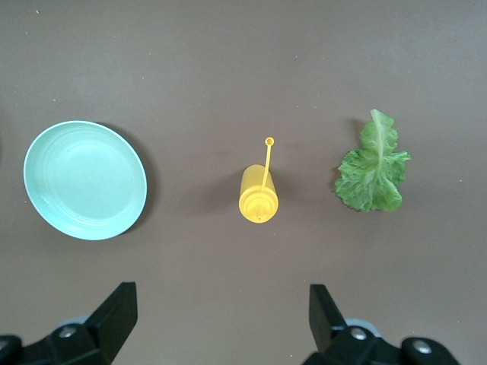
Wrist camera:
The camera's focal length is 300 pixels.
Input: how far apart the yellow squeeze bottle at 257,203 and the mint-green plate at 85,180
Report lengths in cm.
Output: 31.9 centimetres
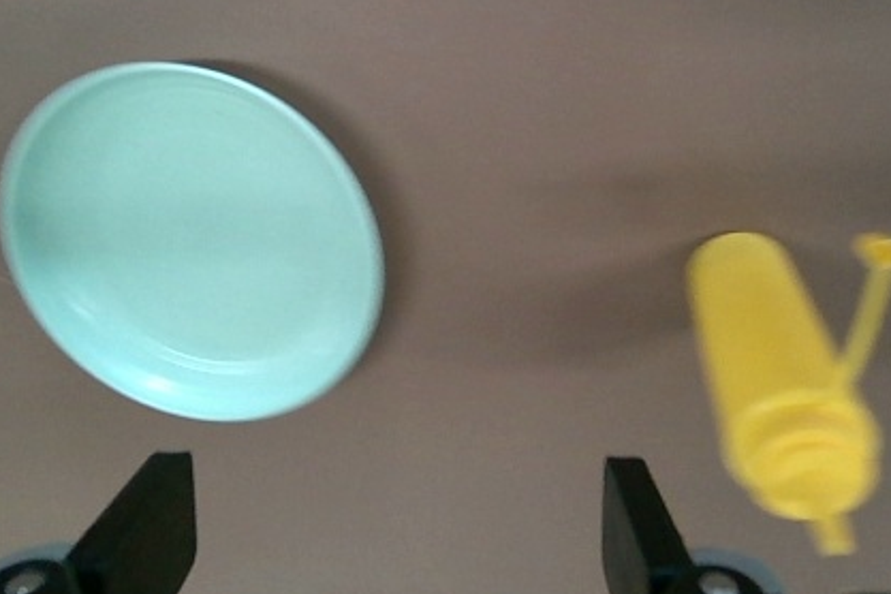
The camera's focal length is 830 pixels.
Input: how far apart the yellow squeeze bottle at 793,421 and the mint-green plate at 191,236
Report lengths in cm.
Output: 30.6 centimetres
